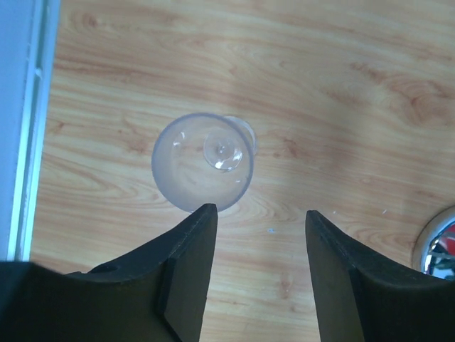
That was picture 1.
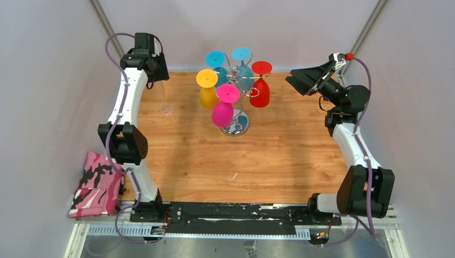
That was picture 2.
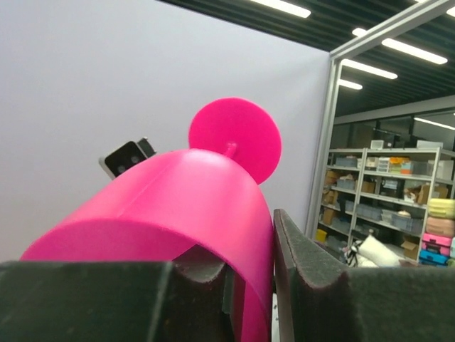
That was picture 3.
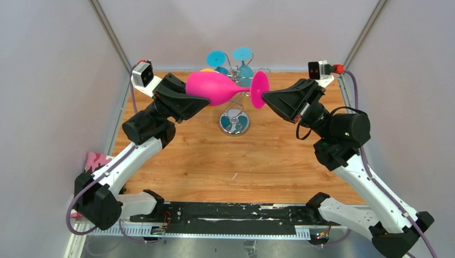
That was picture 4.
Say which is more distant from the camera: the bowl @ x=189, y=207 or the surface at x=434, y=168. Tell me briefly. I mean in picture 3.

The more distant is the surface at x=434, y=168.

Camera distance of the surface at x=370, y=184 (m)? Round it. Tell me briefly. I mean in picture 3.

Around 5.09 metres.

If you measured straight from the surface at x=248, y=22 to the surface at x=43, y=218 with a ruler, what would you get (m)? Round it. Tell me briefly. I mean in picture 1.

~0.34 metres

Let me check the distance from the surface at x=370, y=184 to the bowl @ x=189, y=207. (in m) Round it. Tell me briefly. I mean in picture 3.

Best guess: 5.59 metres.

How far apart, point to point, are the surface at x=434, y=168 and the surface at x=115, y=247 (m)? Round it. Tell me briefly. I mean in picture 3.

That's roughly 4.72 metres.

